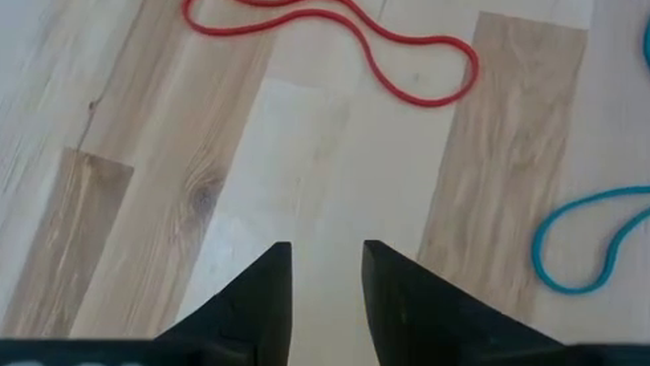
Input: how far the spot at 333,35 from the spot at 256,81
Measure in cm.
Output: About 4.3 cm apart.
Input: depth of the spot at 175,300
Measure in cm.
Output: Roughly 17.8 cm from the viewpoint.
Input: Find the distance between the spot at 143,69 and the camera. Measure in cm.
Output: The depth is 20.8 cm.
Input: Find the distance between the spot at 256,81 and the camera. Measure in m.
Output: I'd estimate 0.202 m.
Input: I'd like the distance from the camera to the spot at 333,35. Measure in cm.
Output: 20.5 cm from the camera.
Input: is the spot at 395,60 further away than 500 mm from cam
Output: no
